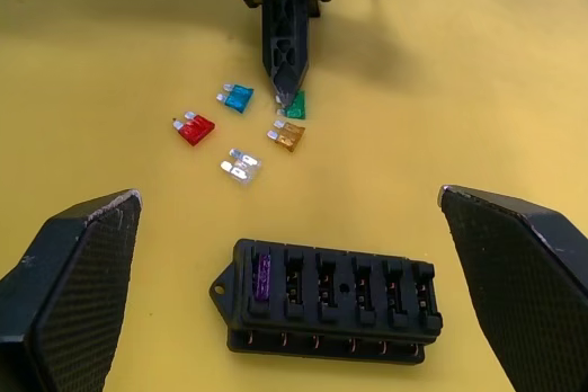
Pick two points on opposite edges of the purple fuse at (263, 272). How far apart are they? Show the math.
Real size ≈ 2.1 cm
Opposite edges: (260, 301), (266, 253)
Apparent size = sqrt((266 - 260)^2 + (301 - 253)^2) = 48 px
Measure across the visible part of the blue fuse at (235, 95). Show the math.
Real size ≈ 1.7 cm
Opposite edges: (224, 89), (248, 102)
Apparent size = sqrt((248 - 224)^2 + (102 - 89)^2) = 27 px
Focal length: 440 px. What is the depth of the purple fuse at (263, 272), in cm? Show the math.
Distance = focal length * real size / apparent size = 440 * 2.1 / 48 = 19.2 cm
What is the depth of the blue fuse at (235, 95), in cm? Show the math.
Distance = focal length * real size / apparent size = 440 * 1.7 / 27 = 27.7 cm
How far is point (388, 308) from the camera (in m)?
0.191
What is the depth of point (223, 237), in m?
0.221
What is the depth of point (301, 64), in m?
0.272
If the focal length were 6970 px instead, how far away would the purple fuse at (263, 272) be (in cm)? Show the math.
Distance = focal length * real size / apparent size = 6970 * 2.1 / 48 = 304.9 cm
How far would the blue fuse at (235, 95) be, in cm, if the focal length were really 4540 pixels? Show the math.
Distance = focal length * real size / apparent size = 4540 * 1.7 / 27 = 285.9 cm
